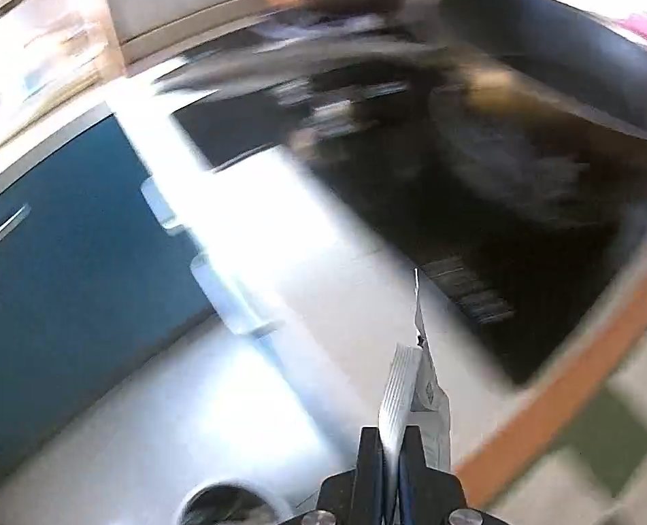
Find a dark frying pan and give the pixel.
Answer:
[574,71]

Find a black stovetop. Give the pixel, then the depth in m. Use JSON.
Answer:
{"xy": [506, 247], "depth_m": 0.368}

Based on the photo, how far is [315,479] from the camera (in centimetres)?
90.1

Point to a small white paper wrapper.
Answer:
(414,390)

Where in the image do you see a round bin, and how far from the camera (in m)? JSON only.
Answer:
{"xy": [230, 513], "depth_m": 0.733}

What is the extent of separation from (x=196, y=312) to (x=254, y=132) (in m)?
0.73

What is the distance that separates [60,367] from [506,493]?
1.04m

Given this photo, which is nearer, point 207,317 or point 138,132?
point 138,132

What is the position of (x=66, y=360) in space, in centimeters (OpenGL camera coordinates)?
(-66.5, -21.6, -88.7)

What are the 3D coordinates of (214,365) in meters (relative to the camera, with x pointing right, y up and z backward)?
(-0.312, -0.279, -1.113)

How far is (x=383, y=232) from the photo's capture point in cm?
39.2

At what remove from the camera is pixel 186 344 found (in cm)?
116.4

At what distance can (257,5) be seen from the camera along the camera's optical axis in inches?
28.90

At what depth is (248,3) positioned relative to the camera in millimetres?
722

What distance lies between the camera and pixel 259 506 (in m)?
0.73

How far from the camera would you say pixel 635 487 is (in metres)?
0.22

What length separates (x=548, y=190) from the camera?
383 mm

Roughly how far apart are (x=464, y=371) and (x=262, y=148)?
348 millimetres

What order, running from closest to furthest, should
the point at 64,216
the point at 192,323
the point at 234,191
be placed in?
the point at 234,191 → the point at 64,216 → the point at 192,323

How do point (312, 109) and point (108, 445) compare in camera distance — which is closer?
point (312, 109)

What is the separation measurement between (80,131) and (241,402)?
767mm
